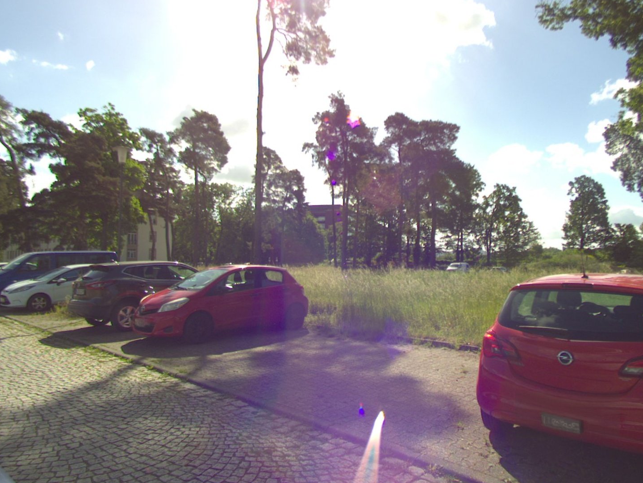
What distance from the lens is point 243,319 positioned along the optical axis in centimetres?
933

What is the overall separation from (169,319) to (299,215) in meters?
65.5

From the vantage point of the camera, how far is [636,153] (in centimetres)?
4037

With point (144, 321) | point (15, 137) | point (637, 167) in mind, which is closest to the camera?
point (144, 321)

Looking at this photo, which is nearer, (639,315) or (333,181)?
(639,315)

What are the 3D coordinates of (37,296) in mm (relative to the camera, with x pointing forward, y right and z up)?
(14647, -9095, -1709)

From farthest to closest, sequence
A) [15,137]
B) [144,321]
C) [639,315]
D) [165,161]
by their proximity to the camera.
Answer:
1. [165,161]
2. [15,137]
3. [144,321]
4. [639,315]

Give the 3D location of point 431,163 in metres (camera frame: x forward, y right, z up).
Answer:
(51.53, 12.88, 8.88)

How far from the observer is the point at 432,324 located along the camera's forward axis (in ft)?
30.8

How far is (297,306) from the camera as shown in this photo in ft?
34.1

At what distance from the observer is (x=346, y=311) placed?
35.9 ft

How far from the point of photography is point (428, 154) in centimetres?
5187

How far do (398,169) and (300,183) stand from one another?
23.3 m

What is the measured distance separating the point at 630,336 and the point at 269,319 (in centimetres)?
676

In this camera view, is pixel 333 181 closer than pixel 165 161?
Yes

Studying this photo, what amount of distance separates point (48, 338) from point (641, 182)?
153 feet

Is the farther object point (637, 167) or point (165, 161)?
point (165, 161)

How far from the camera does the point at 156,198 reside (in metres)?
80.0

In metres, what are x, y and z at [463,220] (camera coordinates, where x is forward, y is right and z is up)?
(49.87, 16.11, 2.29)

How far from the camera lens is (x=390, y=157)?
55.4 metres

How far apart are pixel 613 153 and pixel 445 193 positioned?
57.2 feet

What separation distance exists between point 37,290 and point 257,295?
928 centimetres

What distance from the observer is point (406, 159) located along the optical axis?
54604 millimetres
